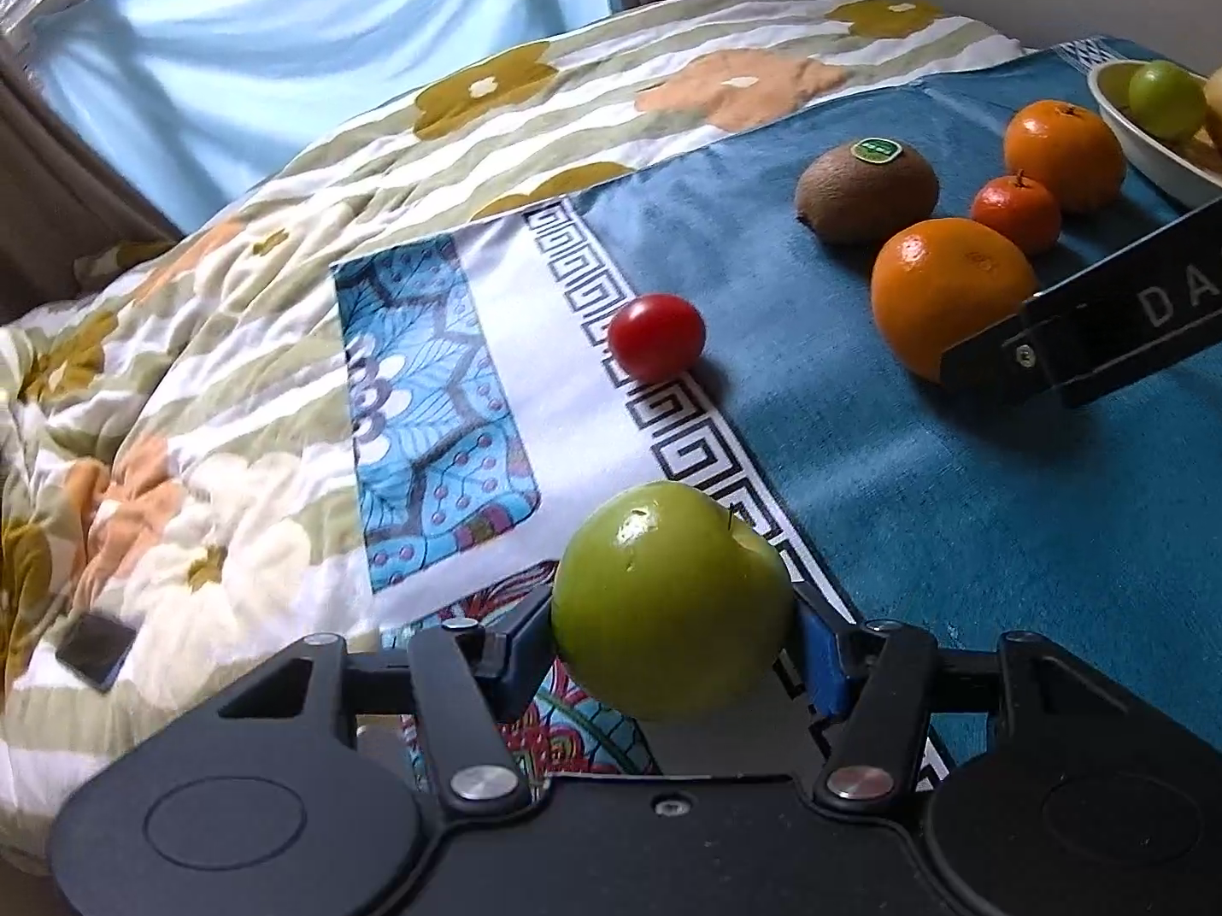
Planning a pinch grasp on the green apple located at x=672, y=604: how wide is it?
Something like 4.9 centimeters.
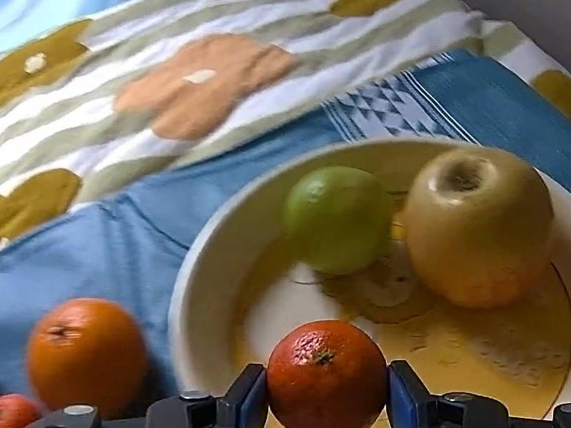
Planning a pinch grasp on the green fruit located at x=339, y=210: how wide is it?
Something like 5.1 centimeters.
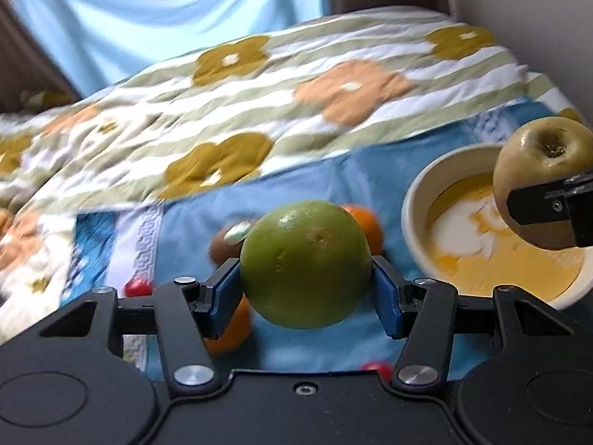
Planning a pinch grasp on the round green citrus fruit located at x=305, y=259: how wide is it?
Something like 4.5 centimeters.
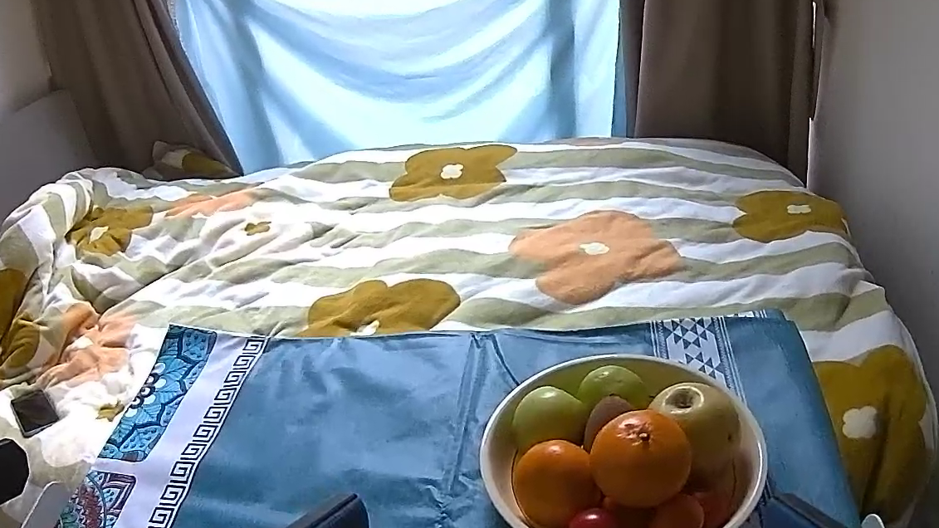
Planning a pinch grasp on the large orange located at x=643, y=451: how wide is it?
Something like 6.2 centimeters.
